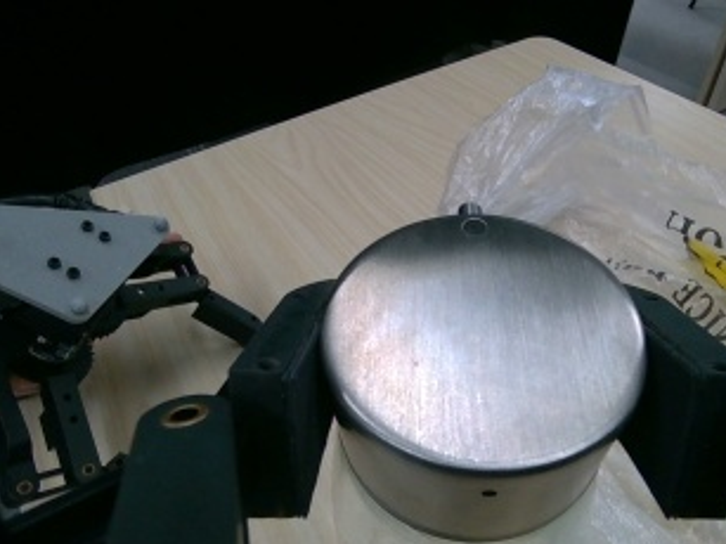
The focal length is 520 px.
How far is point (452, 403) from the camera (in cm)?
6.8
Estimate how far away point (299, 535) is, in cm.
24.5
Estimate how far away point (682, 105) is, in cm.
49.8
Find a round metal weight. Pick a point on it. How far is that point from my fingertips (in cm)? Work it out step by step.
Where the fingertips would meet: at (463, 313), depth ≈ 11.2 cm
Round metal weight: at (483, 344), depth ≈ 7.4 cm
Ahead = object depth − fingertip depth = 7.4 − 11.2 = -3.8 cm
Right of the fingertips ≈ 0.0 cm
Down from the fingertips ≈ 0.2 cm
Straight-line distance = √(ahead² + right² + down²) = √((-3.8)² + 0.0² + 0.2²) = 3.8 cm
